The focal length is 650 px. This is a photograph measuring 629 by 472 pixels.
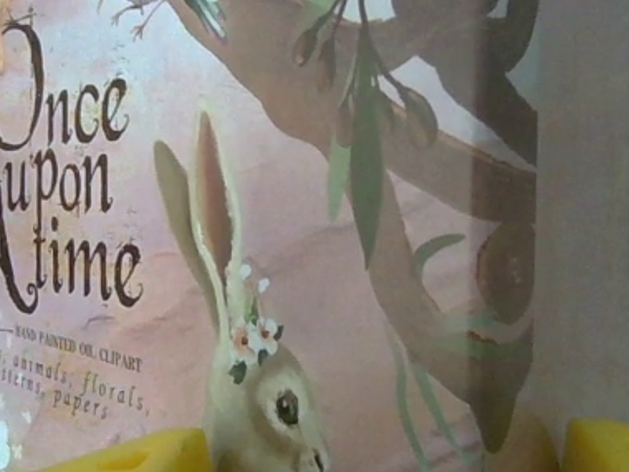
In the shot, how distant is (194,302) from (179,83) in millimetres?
33

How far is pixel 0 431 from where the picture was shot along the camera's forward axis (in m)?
0.145

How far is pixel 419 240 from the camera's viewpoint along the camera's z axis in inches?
2.86

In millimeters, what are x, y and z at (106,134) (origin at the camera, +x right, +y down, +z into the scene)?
(-36, -18, 115)

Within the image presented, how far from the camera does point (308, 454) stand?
0.278ft

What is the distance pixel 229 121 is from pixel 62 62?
49mm

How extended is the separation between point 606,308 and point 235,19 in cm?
7.5

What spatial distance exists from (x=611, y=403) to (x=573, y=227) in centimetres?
4.0

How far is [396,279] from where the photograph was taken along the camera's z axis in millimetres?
75

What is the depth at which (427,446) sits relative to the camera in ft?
0.239

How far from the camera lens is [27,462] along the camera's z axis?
137 mm

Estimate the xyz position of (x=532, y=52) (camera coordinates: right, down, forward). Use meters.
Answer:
(0.026, -0.022, 0.074)

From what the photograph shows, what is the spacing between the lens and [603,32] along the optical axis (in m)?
0.095

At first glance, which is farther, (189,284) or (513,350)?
(189,284)

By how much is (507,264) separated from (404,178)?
1.5cm

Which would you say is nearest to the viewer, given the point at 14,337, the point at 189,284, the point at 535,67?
the point at 535,67

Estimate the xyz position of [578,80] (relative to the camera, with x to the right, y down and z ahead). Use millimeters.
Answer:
(37, -22, 87)

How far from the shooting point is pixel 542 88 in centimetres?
7.7

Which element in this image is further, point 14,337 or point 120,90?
point 14,337

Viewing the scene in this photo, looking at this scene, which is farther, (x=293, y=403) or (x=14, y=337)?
(x=14, y=337)

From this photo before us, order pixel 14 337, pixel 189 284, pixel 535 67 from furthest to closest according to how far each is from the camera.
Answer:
pixel 14 337 → pixel 189 284 → pixel 535 67

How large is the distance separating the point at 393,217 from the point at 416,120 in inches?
0.45

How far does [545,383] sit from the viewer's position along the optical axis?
8.4 centimetres
